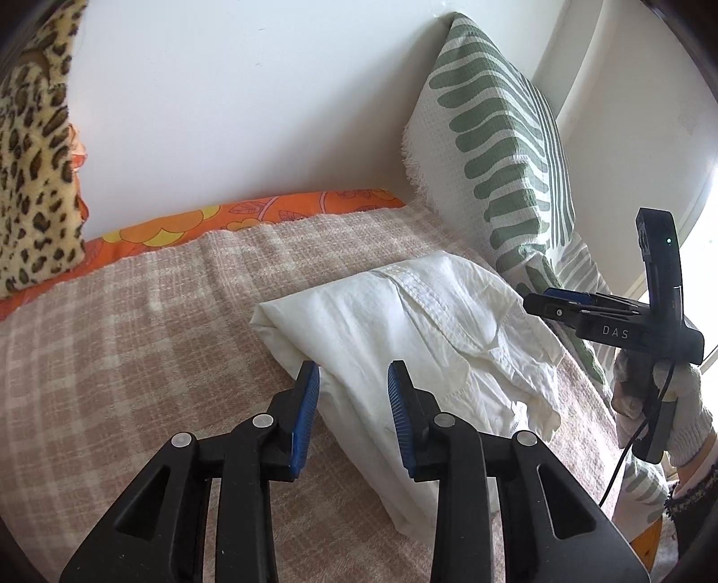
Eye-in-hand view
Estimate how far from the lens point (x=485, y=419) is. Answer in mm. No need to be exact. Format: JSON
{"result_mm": 158}
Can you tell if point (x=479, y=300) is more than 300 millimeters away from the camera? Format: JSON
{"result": false}
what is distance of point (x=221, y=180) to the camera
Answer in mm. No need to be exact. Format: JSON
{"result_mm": 332}
